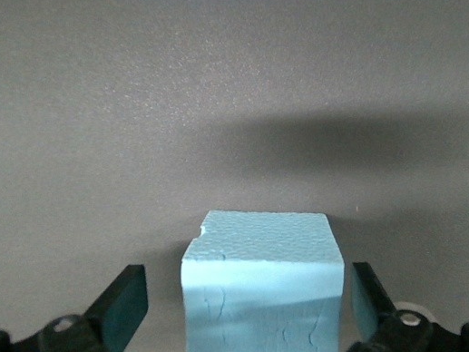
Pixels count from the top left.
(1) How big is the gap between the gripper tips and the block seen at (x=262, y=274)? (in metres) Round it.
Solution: 0.05
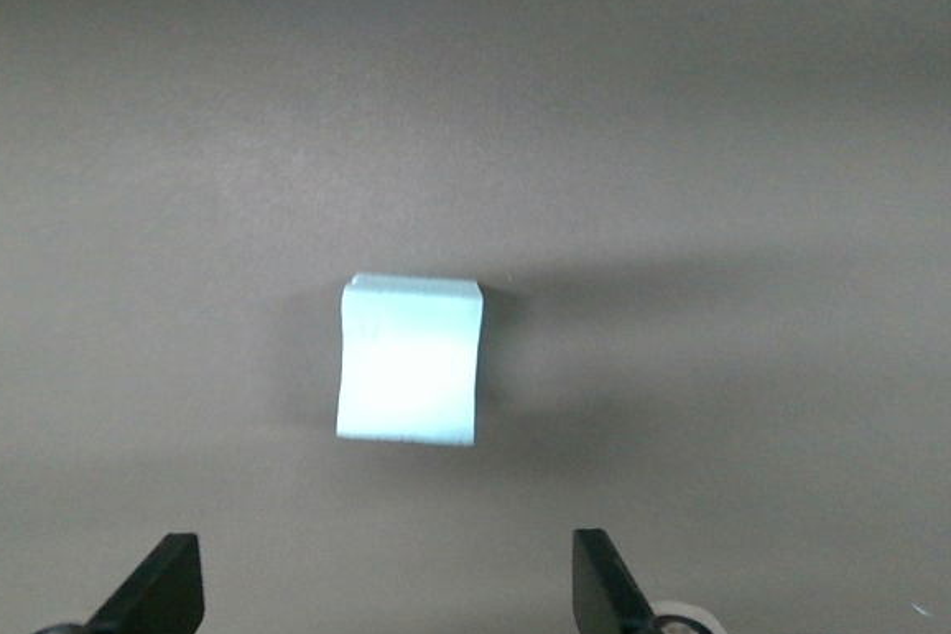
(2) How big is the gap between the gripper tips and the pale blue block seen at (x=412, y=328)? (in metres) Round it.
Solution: 0.12
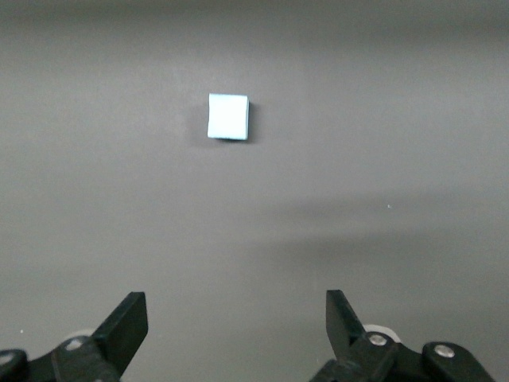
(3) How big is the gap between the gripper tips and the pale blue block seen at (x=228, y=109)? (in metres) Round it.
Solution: 0.35
